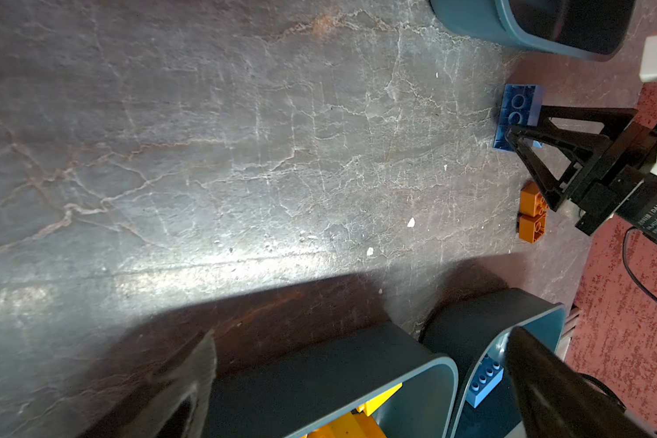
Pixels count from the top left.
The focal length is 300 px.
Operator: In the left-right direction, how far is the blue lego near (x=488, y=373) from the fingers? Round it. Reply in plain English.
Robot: That's 7 inches right.
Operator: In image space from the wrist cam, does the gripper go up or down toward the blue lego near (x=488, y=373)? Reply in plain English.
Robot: In the picture, down.
